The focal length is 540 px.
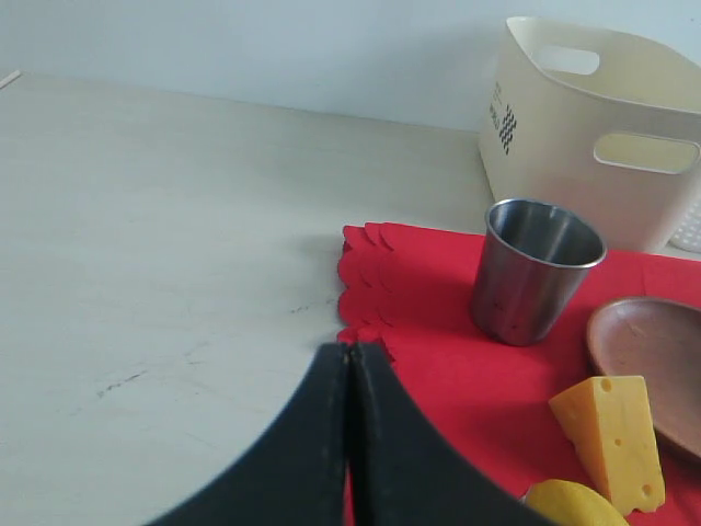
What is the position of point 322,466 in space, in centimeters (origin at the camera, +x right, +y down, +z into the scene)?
(-0.3, 3.0, 7.1)

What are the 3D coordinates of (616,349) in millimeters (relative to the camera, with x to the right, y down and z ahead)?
(178, 73, 362)

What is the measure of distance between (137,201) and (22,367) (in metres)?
0.183

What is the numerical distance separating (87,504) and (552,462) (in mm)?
231

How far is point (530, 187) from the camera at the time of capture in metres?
0.458

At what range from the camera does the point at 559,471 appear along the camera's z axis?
0.284m

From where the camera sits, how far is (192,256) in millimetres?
405

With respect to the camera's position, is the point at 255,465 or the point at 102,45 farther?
the point at 102,45

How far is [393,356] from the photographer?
1.100ft

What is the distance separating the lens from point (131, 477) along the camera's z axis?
0.263 meters

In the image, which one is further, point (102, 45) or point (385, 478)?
point (102, 45)

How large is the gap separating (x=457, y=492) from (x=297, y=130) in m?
0.570

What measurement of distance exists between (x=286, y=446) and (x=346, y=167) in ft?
1.605

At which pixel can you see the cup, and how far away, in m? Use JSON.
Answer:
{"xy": [536, 271], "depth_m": 0.319}

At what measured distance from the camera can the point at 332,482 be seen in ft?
0.221

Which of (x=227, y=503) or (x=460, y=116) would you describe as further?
(x=460, y=116)

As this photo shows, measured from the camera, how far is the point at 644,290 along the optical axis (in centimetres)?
42.9

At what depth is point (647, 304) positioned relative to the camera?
1.277 ft
